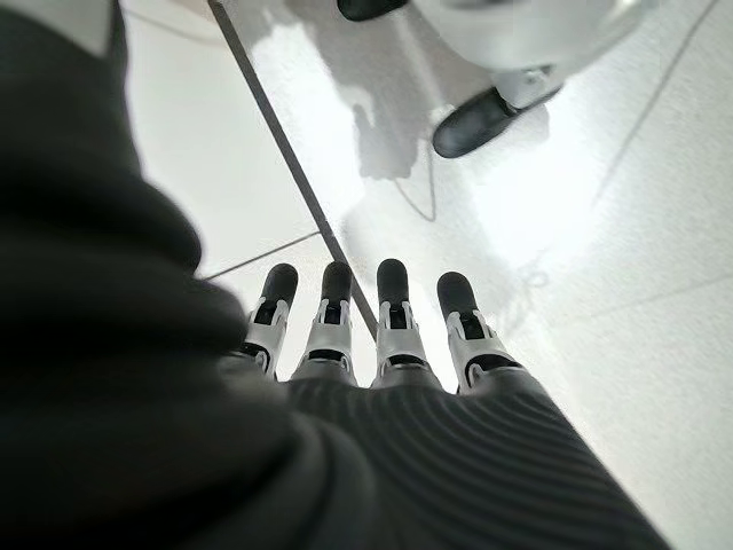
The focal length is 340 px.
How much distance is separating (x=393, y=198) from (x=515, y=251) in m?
0.210

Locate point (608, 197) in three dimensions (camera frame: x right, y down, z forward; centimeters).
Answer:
(37.2, -11.0, 46.6)

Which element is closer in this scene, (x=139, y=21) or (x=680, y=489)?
(x=139, y=21)

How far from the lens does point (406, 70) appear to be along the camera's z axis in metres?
0.519

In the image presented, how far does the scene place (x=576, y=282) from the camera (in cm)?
50.8

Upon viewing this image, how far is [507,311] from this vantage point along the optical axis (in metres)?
0.556

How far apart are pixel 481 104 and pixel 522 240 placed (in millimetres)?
206

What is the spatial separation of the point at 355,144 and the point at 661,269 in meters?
0.480

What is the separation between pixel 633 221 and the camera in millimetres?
462

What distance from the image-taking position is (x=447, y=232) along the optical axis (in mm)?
560

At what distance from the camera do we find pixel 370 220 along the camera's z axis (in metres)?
0.604

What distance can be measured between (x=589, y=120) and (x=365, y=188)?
12.69 inches

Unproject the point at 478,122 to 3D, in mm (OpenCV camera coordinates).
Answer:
(191, -212, 464)

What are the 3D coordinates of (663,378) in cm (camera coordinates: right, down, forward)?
(48.2, 14.9, 49.7)

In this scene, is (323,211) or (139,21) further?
(323,211)

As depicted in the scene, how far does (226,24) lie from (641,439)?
955 mm

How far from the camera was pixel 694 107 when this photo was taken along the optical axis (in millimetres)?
408

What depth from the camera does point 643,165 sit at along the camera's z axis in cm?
44.3

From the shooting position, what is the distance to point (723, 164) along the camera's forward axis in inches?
16.22

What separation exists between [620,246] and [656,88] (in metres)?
0.202
